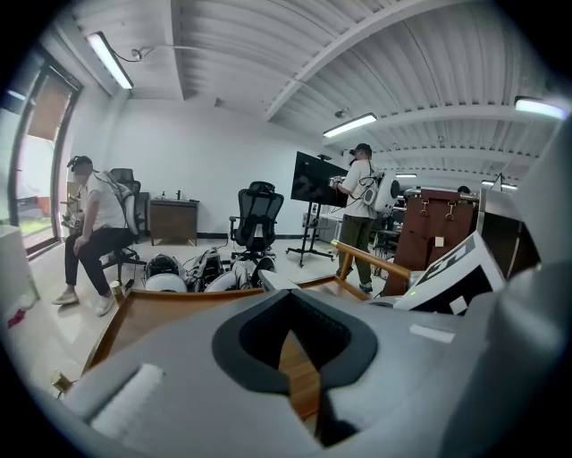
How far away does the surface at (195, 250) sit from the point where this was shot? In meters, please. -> About 1.882 m
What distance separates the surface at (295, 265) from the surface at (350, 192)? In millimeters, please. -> About 1310 mm
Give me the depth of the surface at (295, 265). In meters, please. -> About 2.040 m
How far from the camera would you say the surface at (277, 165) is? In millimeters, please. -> About 2878 mm
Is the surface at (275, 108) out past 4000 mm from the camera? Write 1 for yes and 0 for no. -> 0
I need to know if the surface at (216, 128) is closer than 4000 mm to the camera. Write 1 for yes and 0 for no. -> 1
